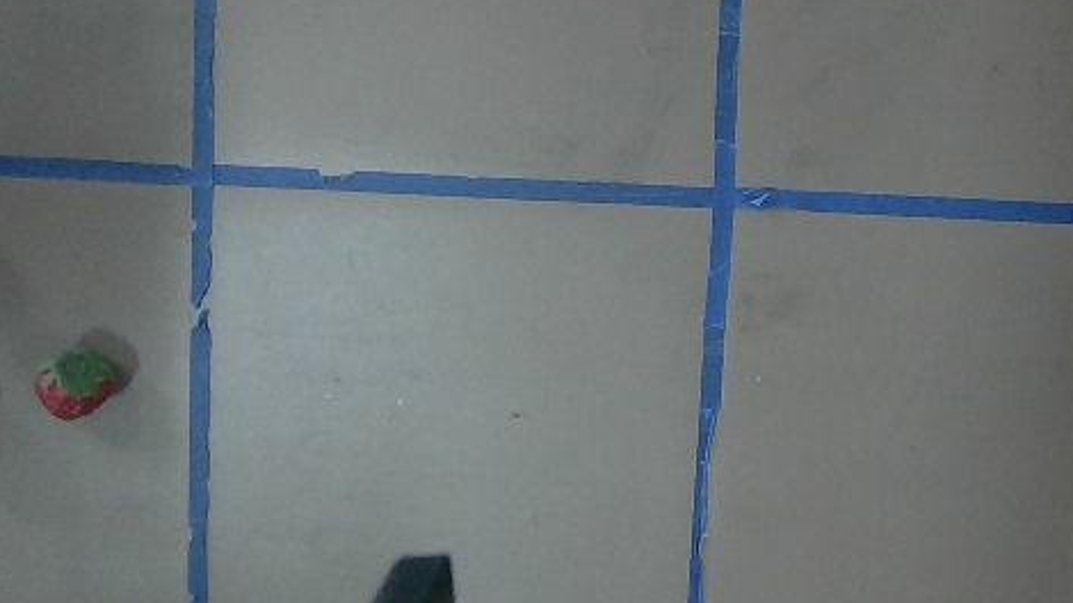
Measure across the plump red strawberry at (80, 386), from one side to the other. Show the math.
Real size ≈ 2.9 cm
Edges: (57, 358), (97, 407)
Size in pixels = √((97 − 57)² + (407 − 358)²) = 63 px
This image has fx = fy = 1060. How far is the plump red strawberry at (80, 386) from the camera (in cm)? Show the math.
Distance from the camera = focal length × real size / size in pixels = 1060 × 2.9 / 63 = 48.8 cm
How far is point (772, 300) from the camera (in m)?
0.503
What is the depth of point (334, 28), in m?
0.491
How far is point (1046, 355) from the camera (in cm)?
50.6
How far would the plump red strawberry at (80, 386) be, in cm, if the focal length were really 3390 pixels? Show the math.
Distance from the camera = focal length × real size / size in pixels = 3390 × 2.9 / 63 = 156.0 cm
